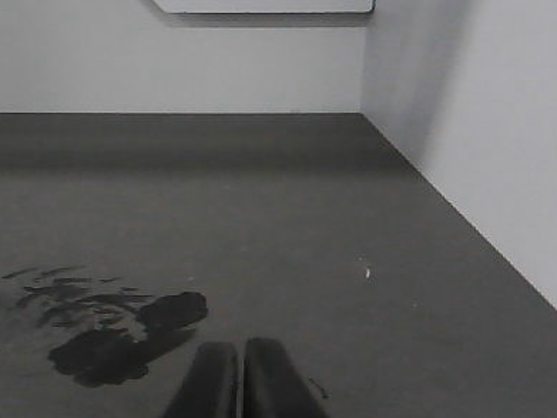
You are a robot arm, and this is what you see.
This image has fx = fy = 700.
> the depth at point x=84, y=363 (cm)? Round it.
35
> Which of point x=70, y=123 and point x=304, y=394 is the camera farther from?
point x=70, y=123
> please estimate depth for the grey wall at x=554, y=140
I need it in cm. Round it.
43
